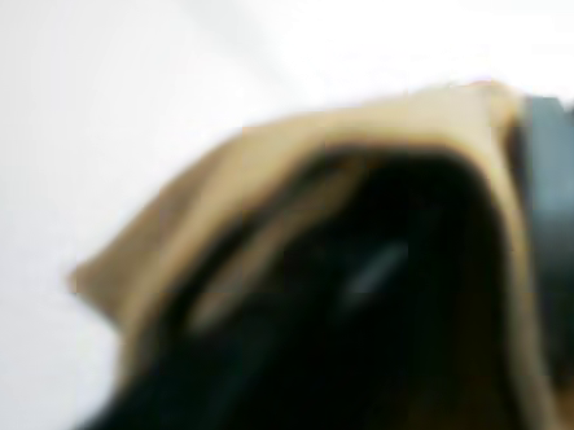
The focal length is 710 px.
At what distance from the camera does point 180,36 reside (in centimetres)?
38.5

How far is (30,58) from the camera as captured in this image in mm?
387

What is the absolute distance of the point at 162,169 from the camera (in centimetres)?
34.8

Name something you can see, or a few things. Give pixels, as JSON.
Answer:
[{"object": "t-shirt", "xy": [271, 166]}]

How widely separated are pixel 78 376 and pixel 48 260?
5.3cm

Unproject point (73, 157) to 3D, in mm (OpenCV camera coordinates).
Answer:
(-89, -26, 356)

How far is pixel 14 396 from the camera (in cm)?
30.7

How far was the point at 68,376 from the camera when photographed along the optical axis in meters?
0.308

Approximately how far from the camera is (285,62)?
0.371 metres

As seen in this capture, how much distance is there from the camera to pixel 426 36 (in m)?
0.371

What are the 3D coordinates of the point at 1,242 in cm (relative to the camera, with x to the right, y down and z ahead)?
(-11.1, 1.1, 33.9)

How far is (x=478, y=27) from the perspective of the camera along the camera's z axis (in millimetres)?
372
